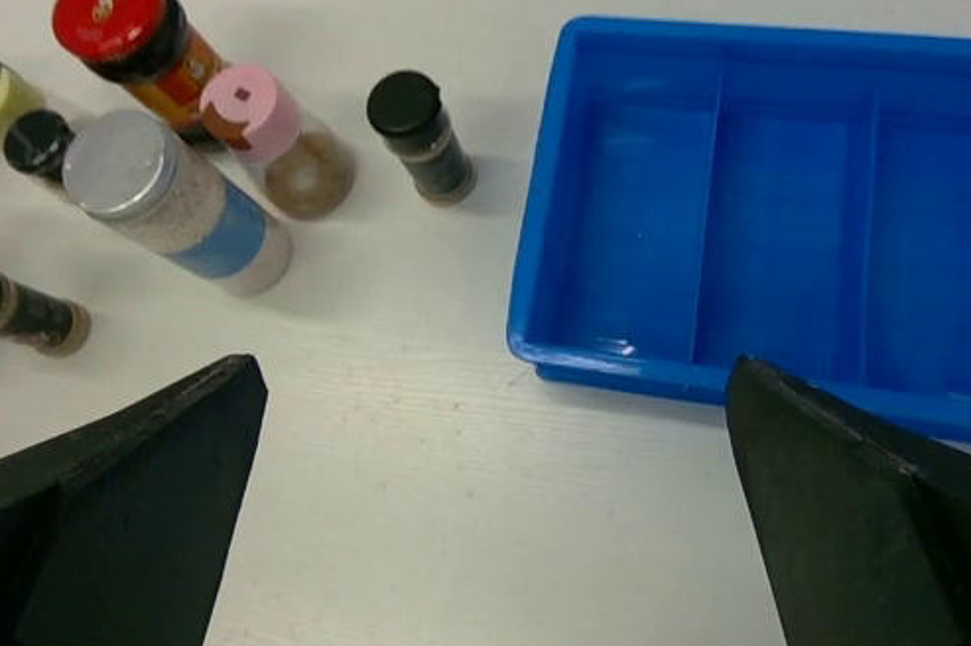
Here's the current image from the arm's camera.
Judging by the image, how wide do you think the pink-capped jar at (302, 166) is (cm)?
Around 4.6cm, I'd say.

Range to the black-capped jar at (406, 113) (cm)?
About 41.0cm from the camera.

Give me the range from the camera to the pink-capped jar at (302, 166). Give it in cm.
That's 47.0cm.

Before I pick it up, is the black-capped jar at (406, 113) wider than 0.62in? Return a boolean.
True

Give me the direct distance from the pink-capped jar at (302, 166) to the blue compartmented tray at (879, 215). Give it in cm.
They're about 34.3cm apart.

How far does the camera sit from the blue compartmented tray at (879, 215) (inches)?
It's roughly 17.7in from the lens.

